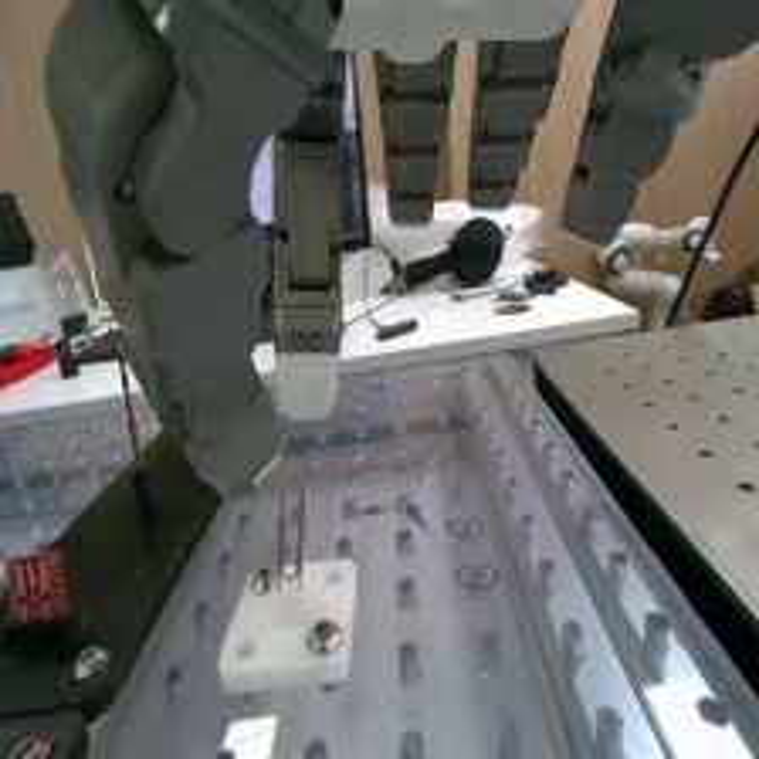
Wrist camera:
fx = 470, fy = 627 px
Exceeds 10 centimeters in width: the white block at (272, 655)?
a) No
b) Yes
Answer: a) No
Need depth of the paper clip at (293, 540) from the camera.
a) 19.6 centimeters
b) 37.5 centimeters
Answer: a) 19.6 centimeters
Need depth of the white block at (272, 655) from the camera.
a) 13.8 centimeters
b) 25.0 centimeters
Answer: a) 13.8 centimeters
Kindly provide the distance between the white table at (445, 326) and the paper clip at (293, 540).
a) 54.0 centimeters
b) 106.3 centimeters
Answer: a) 54.0 centimeters
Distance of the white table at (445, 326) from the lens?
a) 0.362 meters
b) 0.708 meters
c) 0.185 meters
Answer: b) 0.708 meters
